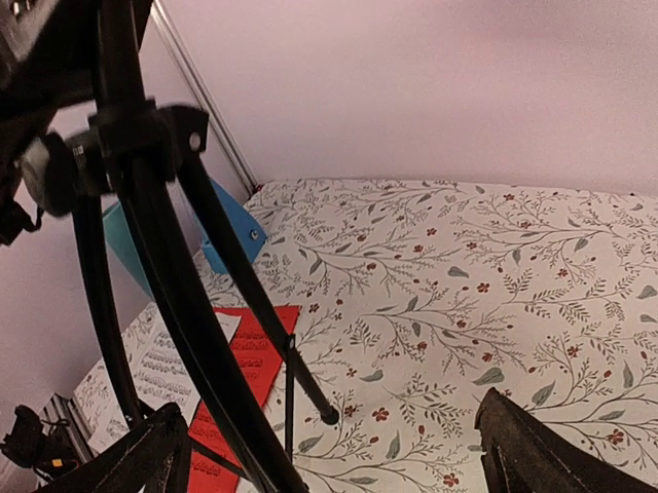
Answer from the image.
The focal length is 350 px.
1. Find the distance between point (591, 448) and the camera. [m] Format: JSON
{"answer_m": 0.218}
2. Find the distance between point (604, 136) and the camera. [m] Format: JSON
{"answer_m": 0.396}
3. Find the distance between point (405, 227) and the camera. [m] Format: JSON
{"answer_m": 0.557}
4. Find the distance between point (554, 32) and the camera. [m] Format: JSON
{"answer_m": 0.345}
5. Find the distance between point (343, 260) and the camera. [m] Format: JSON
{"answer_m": 0.553}
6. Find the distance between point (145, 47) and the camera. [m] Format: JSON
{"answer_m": 0.653}
